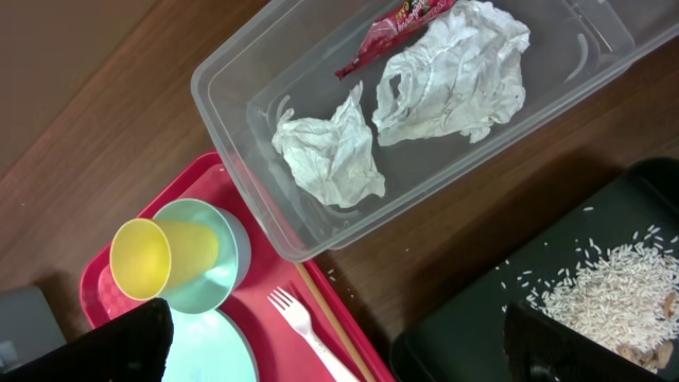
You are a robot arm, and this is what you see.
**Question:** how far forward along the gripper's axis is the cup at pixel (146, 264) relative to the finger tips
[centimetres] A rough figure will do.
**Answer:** 21 cm.

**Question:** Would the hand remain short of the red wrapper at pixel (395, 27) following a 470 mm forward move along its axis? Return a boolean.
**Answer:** False

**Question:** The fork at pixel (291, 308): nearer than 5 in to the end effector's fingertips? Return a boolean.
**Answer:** False

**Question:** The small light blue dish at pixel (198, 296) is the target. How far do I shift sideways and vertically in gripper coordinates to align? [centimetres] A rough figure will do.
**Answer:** Left 15 cm, down 19 cm.

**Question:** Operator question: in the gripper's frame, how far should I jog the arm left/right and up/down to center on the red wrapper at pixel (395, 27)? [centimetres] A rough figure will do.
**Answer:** Right 5 cm, up 8 cm.

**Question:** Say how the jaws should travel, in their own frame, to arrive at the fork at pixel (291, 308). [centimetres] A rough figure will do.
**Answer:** Left 5 cm, down 19 cm, forward 20 cm.

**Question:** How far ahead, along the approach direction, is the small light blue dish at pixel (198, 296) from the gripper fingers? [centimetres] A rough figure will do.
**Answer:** 22 cm.

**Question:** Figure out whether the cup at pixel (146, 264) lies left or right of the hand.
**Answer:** Left.

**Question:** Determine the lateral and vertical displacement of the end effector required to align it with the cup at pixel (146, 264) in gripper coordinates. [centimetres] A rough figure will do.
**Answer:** Left 19 cm, down 14 cm.

